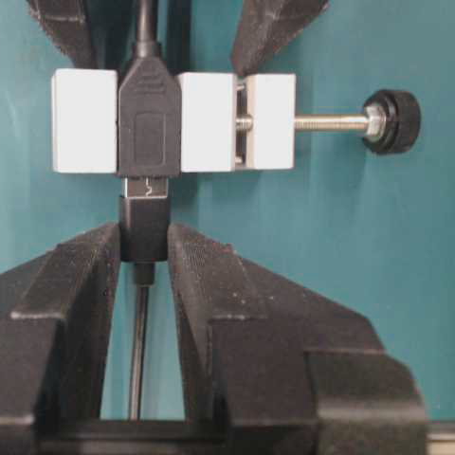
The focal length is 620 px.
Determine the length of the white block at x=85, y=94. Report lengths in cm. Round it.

Around 3 cm.

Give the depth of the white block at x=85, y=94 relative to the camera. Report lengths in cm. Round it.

Around 16 cm.

